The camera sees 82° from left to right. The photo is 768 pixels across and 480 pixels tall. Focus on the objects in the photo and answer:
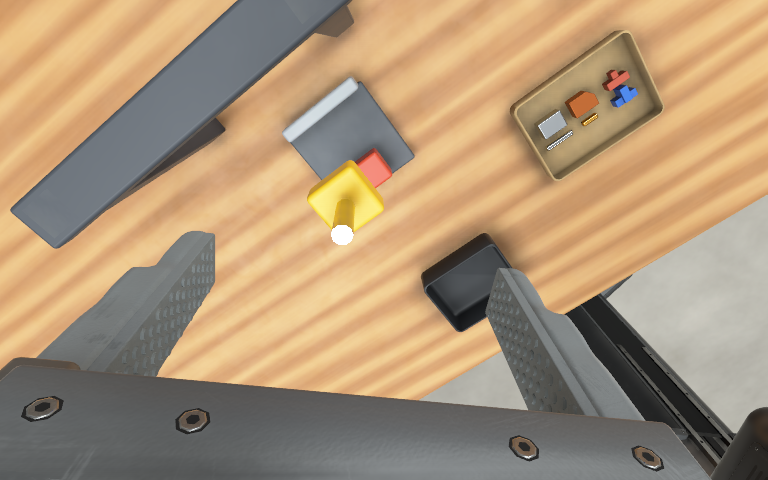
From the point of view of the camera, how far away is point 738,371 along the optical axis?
1.915 m

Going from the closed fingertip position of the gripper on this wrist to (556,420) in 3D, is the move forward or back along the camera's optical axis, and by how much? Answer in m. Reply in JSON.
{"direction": "back", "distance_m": 0.087}

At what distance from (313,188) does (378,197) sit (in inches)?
2.25

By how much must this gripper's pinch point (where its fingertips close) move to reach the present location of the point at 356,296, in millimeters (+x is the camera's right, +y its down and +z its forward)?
(-32, 74, 522)

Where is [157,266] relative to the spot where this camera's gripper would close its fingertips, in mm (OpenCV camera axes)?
(-55, -5, -36)

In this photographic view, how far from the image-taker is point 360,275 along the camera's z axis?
0.670 metres

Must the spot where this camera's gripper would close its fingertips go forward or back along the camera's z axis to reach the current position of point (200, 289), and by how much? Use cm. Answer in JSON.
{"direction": "back", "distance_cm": 2.0}

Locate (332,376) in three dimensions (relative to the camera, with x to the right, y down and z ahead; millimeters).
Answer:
(-86, 228, 745)

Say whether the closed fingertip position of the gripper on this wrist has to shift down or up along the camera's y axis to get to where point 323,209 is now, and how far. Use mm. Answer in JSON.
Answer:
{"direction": "up", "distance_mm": 39}

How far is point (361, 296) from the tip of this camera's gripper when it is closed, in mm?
528

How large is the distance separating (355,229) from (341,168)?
2.11 inches

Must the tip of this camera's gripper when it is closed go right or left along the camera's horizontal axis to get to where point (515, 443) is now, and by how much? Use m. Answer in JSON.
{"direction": "right", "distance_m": 0.030}

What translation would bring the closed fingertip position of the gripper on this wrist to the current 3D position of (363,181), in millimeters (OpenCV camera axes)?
(-7, -62, 210)

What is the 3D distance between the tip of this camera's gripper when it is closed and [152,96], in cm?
18.1

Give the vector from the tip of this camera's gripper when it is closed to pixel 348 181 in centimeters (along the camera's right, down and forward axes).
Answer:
(-2.0, -6.1, 20.6)

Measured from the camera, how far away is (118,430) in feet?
0.203

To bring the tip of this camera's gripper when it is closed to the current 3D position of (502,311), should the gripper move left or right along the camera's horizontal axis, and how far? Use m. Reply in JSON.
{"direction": "right", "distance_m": 0.051}

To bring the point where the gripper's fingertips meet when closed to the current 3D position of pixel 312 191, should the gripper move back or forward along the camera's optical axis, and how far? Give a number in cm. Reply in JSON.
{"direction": "forward", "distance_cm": 21.7}

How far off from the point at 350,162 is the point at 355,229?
0.189 feet

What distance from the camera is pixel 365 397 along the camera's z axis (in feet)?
0.246
